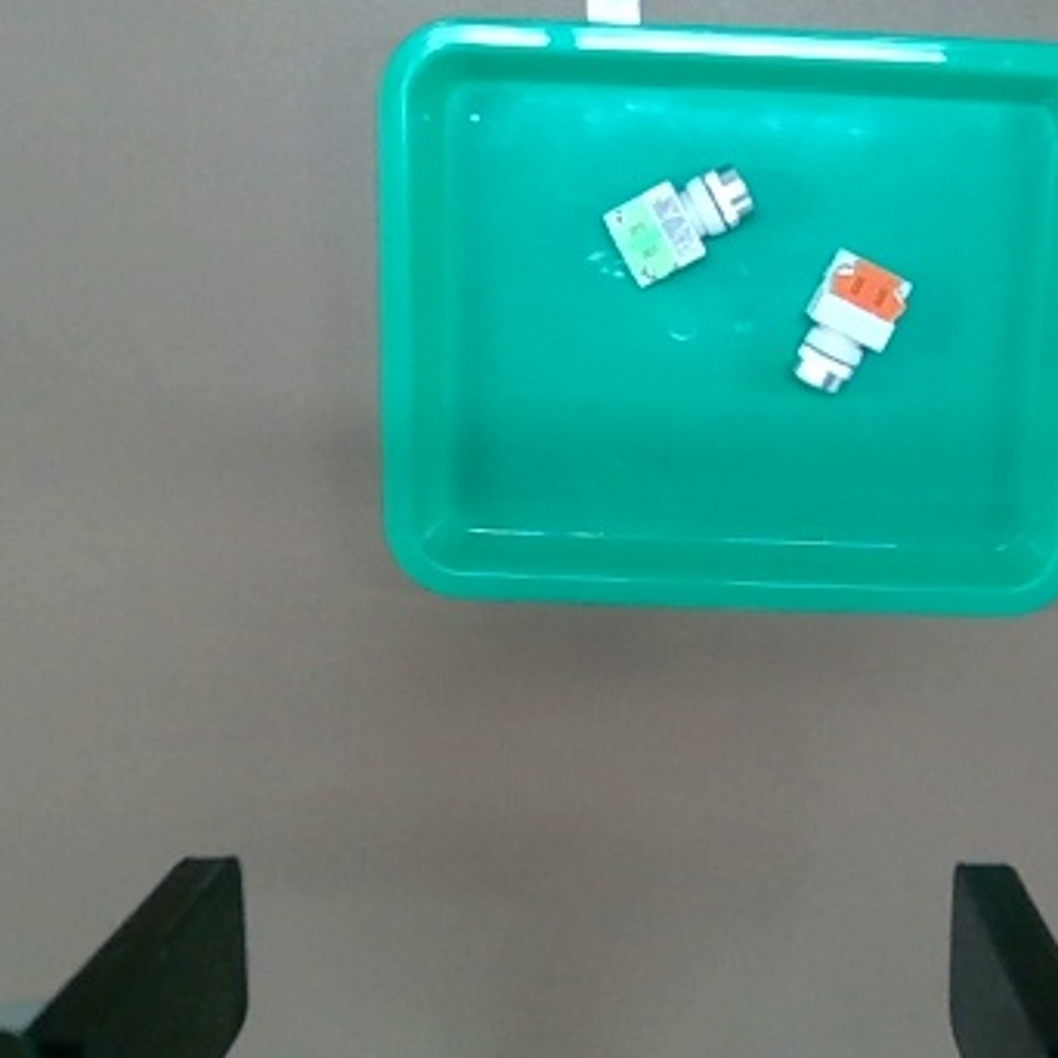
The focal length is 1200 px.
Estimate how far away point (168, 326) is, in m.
0.567
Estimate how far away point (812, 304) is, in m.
0.553
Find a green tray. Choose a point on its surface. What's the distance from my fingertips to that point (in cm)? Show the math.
Where the fingertips would meet: at (602, 887), depth ~ 16.4 cm
Green tray: at (601, 437), depth ~ 58.1 cm
Ahead = object depth - fingertip depth = 58.1 - 16.4 = 41.7 cm
Right of the fingertips ~ -2.6 cm
Down from the fingertips ~ -6.1 cm
Distance = sqrt(ahead**2 + right**2 + down**2) = sqrt(41.7**2 + (-2.6)**2 + (-6.1)**2) = 42.2 cm
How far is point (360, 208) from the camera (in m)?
0.557
